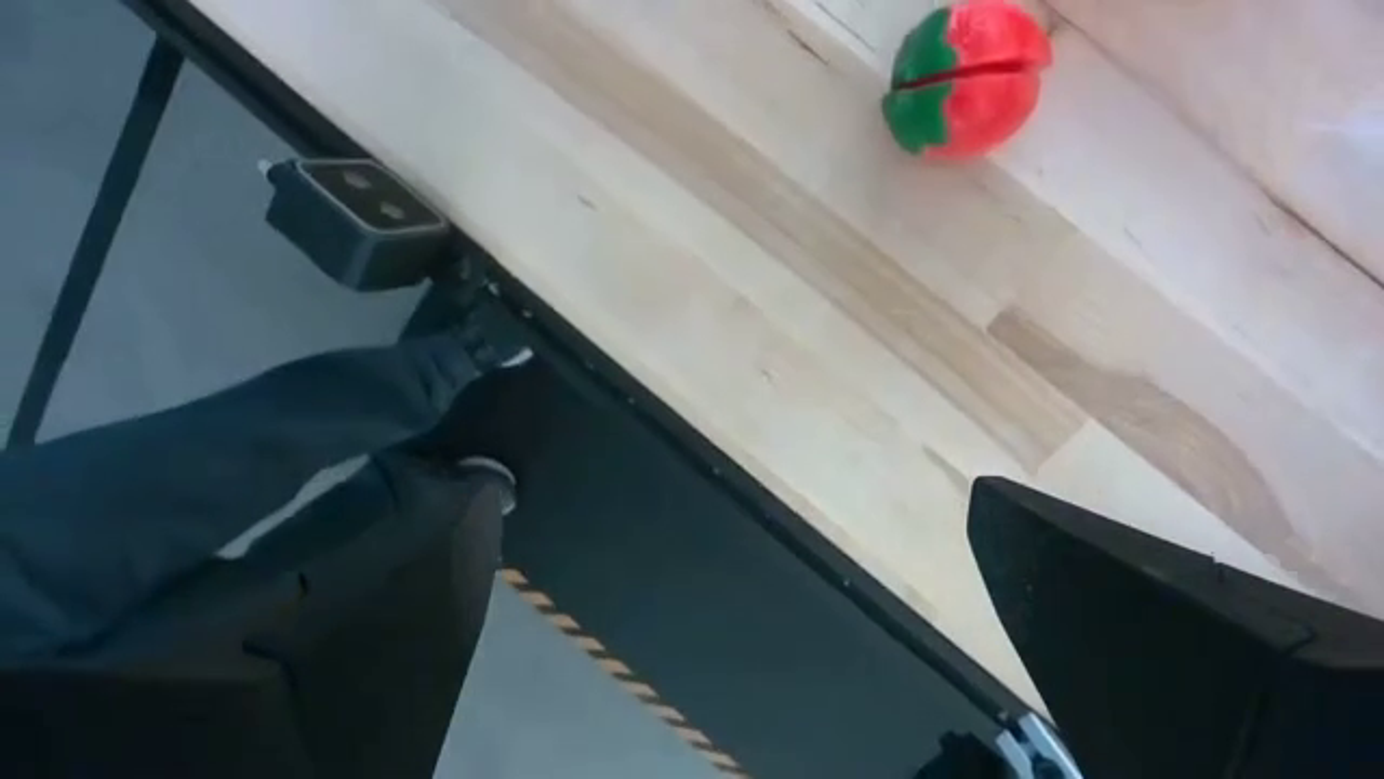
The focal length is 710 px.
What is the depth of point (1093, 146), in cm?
22.4
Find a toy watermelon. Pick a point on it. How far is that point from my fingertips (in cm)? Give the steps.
Where the fingertips would meet: pixel (755, 506), depth ~ 10.9 cm
Toy watermelon: pixel (974, 57), depth ~ 19.1 cm
Ahead = object depth - fingertip depth = 19.1 - 10.9 = 8.2 cm
Right of the fingertips ~ 6.8 cm
Down from the fingertips ~ -10.9 cm
Straight-line distance = sqrt(ahead**2 + right**2 + down**2) = sqrt(8.2**2 + 6.8**2 + (-10.9)**2) = 15.2 cm
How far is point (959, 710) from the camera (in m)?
0.275
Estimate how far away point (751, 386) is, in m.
0.270
